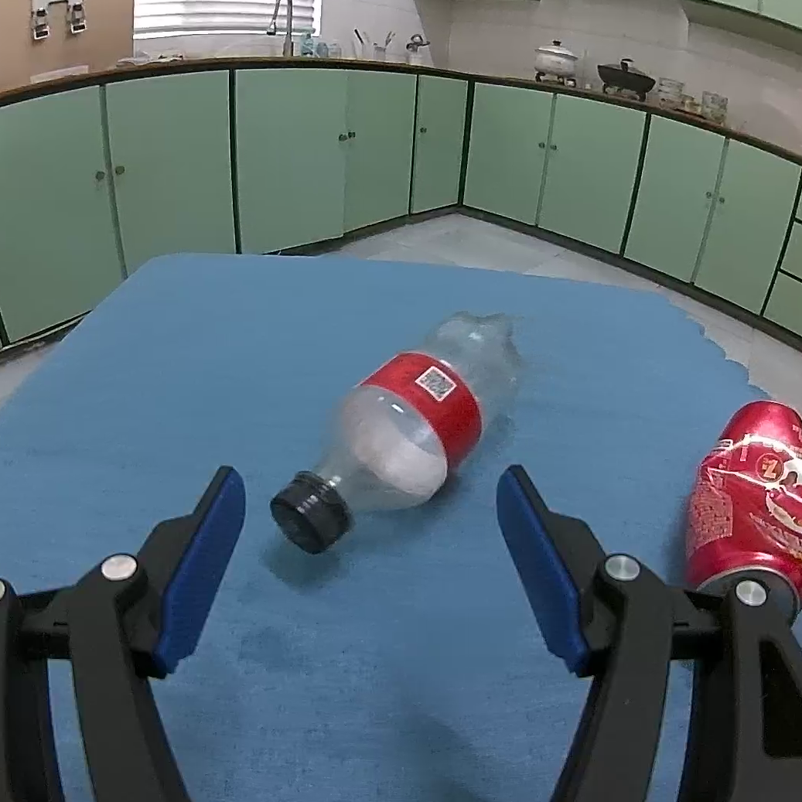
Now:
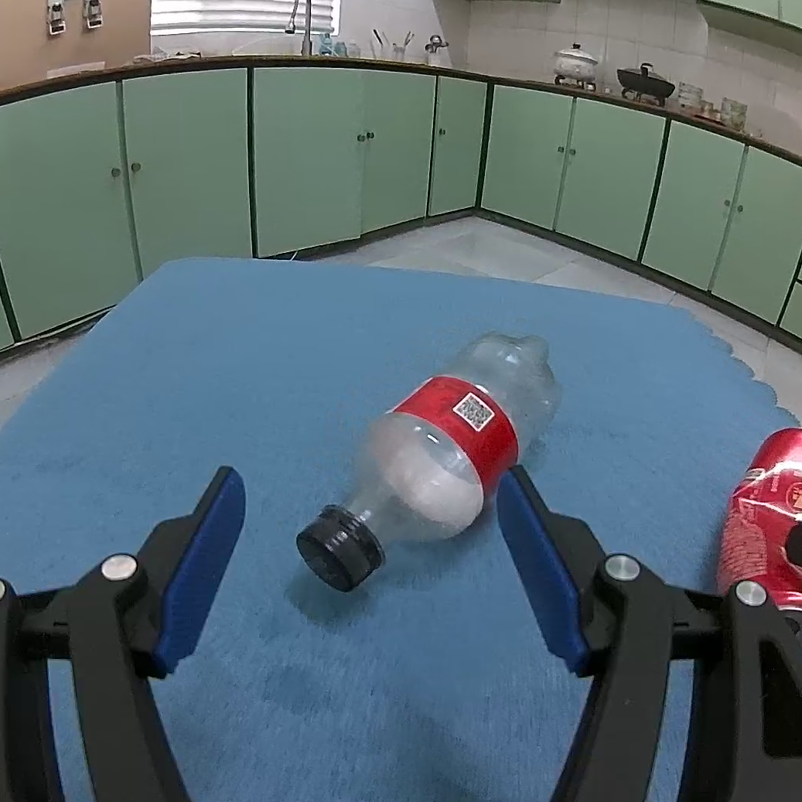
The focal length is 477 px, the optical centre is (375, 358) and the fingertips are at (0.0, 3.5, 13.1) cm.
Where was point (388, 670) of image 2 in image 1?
[360, 632]
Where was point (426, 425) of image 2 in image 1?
[390, 396]
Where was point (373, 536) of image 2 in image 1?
[342, 500]
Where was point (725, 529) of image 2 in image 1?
[693, 496]
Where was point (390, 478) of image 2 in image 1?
[358, 448]
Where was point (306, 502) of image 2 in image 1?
[283, 476]
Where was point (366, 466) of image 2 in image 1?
[336, 437]
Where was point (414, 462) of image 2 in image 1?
[381, 434]
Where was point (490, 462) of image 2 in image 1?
[453, 433]
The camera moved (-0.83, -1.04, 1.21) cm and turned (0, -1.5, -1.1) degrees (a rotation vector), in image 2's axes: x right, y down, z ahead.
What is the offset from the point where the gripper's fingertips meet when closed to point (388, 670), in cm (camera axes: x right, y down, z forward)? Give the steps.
Same point in image 1: (360, 632)
Lens distortion: too large to triangulate
Depth by eye ≈ 14.8 cm
Right of the camera ≈ 0.5 cm
Down from the camera ≈ 11.5 cm
From the fingertips = (right, down, depth) − fingertips = (0.5, 11.5, 14.8) − (0.0, 3.5, 13.1) = (0.5, 8.0, 1.7) cm
If I closed now, would that point be between the fingertips? no
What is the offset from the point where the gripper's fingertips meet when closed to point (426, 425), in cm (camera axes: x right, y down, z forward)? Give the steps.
Same point in image 1: (390, 396)
Lens distortion: small
Without the rotation = (390, 396) rotated by (0, 1.5, 1.1) degrees = (402, 396)
Disparity in y = 396 − 425 = -29 px
Pixels from centre = 396 − 358 = 38 px
Depth = (focal length × move down − pixels from centre × move ahead) ÷ disparity = (477 × (-1.04) − 38 × 1.21) ÷ (-29) = (-496.08 − 45.98) ÷ (-29) = -542.06 ÷ (-29) = 18.7 cm
Right of the camera = (x − centre x) × depth ÷ focal length = (426 − 375) × 18.7 ÷ 477 = 2.0 cm
Down from the camera = (y − centre y) × depth ÷ focal length = (425 − 358) × 18.7 ÷ 477 = 2.6 cm
From the fingertips = (right, down, depth) − fingertips = (2.0, 2.6, 18.7) − (0.0, 3.5, 13.1) = (2.0, -0.9, 5.6) cm
If I closed now, would that point be between the fingertips? no
